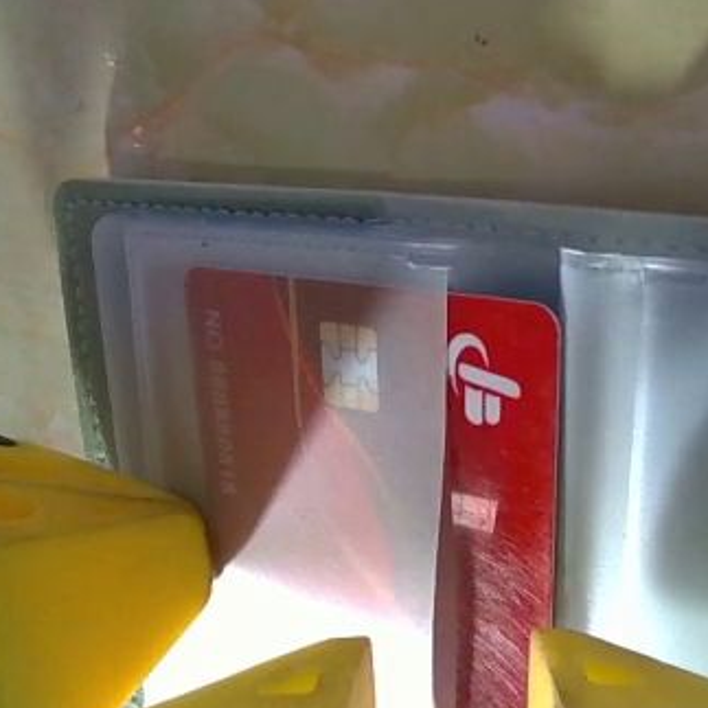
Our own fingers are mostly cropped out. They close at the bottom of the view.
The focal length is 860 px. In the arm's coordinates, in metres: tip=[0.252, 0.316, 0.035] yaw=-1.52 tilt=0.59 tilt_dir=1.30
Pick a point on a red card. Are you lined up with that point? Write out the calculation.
Red card: pixel (500, 474)
Spot straight below the gripper: (504, 621)
Gap right in the image ≈ 0.000 m
Gap up in the image ≈ 0.019 m
Image right, in the arm's axes = (cos(yaw), sin(yaw)) = (cos(-1.52), sin(-1.52)) = (0.051, -0.999)
Image up, in the arm's axes = (-sin(yaw), cos(yaw)) = (0.999, 0.051)
Move = gap right × image right + gap up × image up = 0.000 × (0.051, -0.999) + 0.019 × (0.999, 0.051) = (0.019, 0.001) m
New position = tip + move = (0.252, 0.316) + (0.019, 0.001) = (0.271, 0.317) m
Distance to move = √(0.019² + 0.001²) = 0.019 m
Lined up (within 0.02 m)? 0.019 < 0.02, so yes
